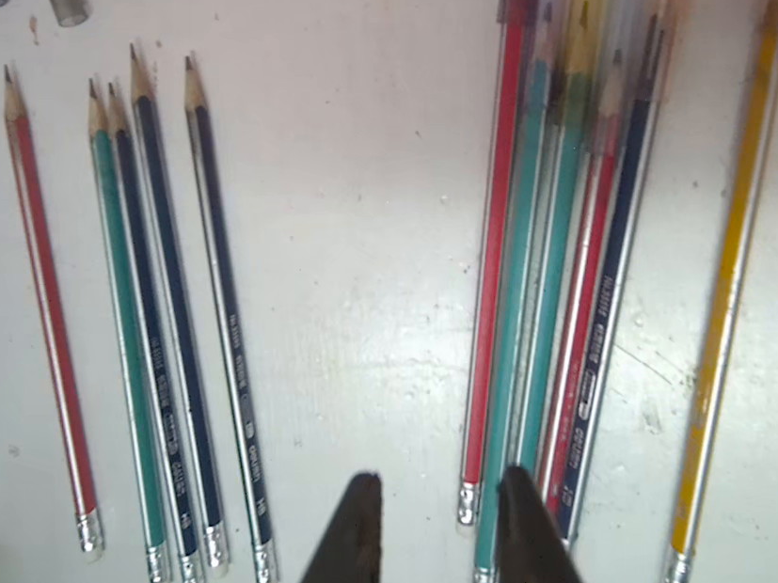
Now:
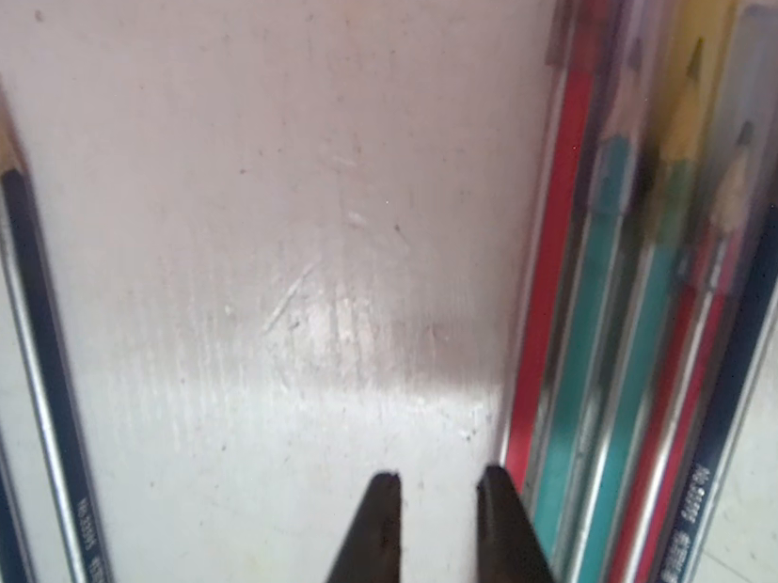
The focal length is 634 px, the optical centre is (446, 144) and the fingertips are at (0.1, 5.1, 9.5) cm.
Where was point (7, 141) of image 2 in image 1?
[197, 89]
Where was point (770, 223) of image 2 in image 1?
[635, 110]
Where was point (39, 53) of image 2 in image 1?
[216, 39]
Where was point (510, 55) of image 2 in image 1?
[479, 19]
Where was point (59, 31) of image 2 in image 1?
[227, 25]
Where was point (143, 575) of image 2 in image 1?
[267, 373]
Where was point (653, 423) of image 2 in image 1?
[575, 248]
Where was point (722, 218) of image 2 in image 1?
[604, 108]
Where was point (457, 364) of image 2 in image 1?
[455, 218]
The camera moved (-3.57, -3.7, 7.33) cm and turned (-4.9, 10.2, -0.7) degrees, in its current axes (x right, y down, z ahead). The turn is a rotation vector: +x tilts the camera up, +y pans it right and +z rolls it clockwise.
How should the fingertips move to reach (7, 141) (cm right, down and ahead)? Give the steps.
In image 1: (197, 89)
Lens distortion: small
Without the rotation = (197, 89) rotated by (4.9, -10.2, 0.7) degrees = (52, 22)
Disparity in y = 22 - 141 = -119 px
Pixels from centre = 22 - 144 = -122 px
Depth = (focal length × move down - pixels from centre × move ahead) / disparity = (634 × (-3.7) - (-122) × 7.33) / (-119) = (-2345.8 - (-894.26)) / (-119) = -1451.54 / (-119) = 12.2 cm
Right of the camera = (x - centre x) × depth / focal length = (7 - 446) × 12.2 / 634 = -8.4 cm
Down from the camera = (y - centre y) × depth / focal length = (141 - 144) × 12.2 / 634 = -0.1 cm
From the fingertips = (right, down, depth) - fingertips = (-8.4, -0.1, 12.2) - (0.1, 5.1, 9.5) = (-8.5, -5.2, 2.7) cm
Between the fingers? no
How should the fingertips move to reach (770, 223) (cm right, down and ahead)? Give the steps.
In image 1: (635, 110)
Lens distortion: small
Without the rotation = (635, 110) rotated by (4.9, -10.2, 0.7) degrees = (519, 59)
Disparity in x = 519 - 770 = -251 px
Pixels from centre = 519 - 446 = 73 px
Depth = (focal length × move right - pixels from centre × move ahead) / disparity = (634 × (-3.57) - 73 × 7.33) / (-251) = (-2263.38 - 535.09) / (-251) = -2798.47 / (-251) = 11.1 cm
Right of the camera = (x - centre x) × depth / focal length = (770 - 446) × 11.1 / 634 = 5.7 cm
Down from the camera = (y - centre y) × depth / focal length = (223 - 144) × 11.1 / 634 = 1.4 cm
From the fingertips = (right, down, depth) - fingertips = (5.7, 1.4, 11.1) - (0.1, 5.1, 9.5) = (5.6, -3.7, 1.6) cm
Between the fingers? no
